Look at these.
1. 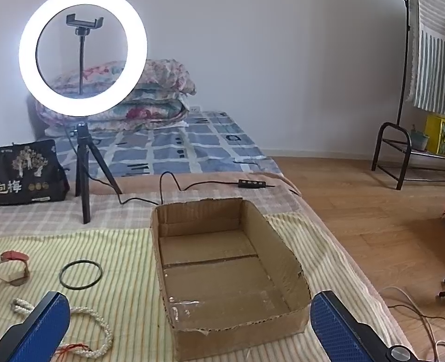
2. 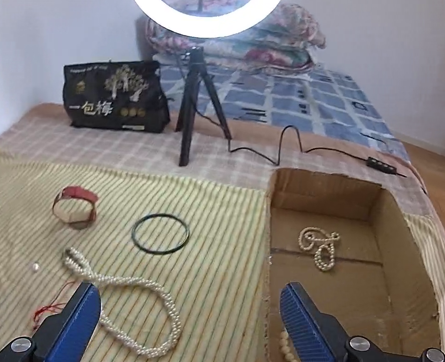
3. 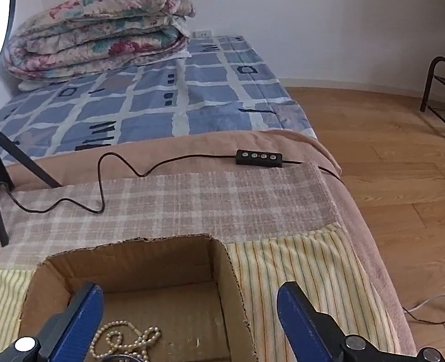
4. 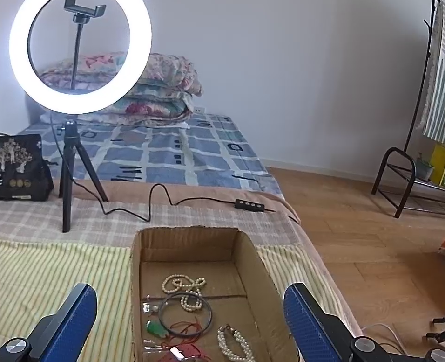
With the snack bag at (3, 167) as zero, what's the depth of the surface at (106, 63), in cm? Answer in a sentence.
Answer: Subtracting the depth of the snack bag at (3, 167) from that of the surface at (106, 63) gives 57.3 cm.
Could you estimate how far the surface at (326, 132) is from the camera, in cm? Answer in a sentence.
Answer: The distance between the lens and the surface at (326, 132) is 185.5 cm.
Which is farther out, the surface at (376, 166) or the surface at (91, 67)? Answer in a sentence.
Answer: Out of the surface at (376, 166) and the surface at (91, 67), the one further from the camera is the surface at (376, 166).
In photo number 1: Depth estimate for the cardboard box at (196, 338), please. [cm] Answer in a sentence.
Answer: The cardboard box at (196, 338) appears at a camera distance of 25.3 cm.
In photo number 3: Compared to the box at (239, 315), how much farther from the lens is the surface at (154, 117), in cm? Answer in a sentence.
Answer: With the box at (239, 315) set to zero depth, the surface at (154, 117) sits at 40.9 cm.
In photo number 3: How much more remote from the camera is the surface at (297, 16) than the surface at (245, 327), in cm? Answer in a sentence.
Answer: Relative to the camera, the surface at (297, 16) is deeper than the surface at (245, 327) by 111.7 cm.
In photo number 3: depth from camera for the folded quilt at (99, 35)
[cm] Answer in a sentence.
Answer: The folded quilt at (99, 35) sits 85.5 cm from the camera.
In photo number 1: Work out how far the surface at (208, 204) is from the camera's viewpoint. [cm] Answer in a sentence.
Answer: The depth at the surface at (208, 204) is 49.1 cm.
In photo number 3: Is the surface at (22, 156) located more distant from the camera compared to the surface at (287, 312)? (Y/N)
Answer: Y
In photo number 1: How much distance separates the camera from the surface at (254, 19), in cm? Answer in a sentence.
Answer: The camera is separated from the surface at (254, 19) by 157.8 cm.
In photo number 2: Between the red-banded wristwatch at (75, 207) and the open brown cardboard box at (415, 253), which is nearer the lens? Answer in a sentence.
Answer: Comparing the open brown cardboard box at (415, 253) with the red-banded wristwatch at (75, 207), the nearer to the camera is the open brown cardboard box.
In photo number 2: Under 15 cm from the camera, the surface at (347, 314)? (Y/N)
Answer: N
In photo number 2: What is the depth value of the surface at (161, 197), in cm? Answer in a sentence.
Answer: The distance from the camera to the surface at (161, 197) is 39.2 cm.
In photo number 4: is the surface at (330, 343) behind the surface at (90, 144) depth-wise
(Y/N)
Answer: N
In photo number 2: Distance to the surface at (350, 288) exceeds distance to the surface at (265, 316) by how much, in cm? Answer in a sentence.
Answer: Subtracting the depth of the surface at (265, 316) from that of the surface at (350, 288) gives 8.8 cm.
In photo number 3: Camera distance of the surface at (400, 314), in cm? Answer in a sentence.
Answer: By my estimate, the surface at (400, 314) is 23.7 cm from the camera.
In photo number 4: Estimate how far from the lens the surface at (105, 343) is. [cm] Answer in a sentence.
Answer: Seen from the camera, the surface at (105, 343) lies at a depth of 28.0 cm.
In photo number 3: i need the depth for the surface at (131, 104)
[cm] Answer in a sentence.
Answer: From the lens, the surface at (131, 104) is about 67.4 cm away.
